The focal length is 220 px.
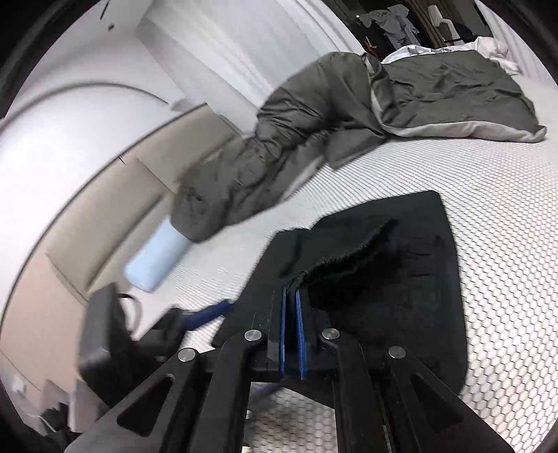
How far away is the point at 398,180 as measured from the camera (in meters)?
0.377

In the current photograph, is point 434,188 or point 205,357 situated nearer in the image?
point 205,357

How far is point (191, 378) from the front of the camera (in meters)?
0.053

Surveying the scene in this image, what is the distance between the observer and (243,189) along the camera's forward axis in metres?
0.740

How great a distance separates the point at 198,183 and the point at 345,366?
1117 mm

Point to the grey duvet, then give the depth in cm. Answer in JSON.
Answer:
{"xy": [313, 132], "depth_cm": 70.8}

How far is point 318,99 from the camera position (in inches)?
24.67

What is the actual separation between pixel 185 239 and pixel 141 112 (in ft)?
4.492

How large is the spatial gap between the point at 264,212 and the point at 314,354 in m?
0.650

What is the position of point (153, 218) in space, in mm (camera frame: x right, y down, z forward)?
(-917, -136, 1265)

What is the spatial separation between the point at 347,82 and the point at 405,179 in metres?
0.421

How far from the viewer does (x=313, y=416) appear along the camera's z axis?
0.152m

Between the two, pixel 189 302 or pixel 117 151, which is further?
pixel 117 151

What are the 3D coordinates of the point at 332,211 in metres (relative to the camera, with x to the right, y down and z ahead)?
(0.093, -0.056, 0.441)

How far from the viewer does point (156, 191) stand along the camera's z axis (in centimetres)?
130.2

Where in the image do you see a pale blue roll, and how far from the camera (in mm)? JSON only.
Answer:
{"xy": [157, 261], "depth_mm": 892}

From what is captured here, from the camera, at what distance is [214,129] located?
5.756 ft

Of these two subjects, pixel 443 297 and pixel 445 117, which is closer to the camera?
pixel 443 297

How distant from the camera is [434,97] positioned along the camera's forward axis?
0.418 metres

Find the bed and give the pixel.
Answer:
(496, 195)
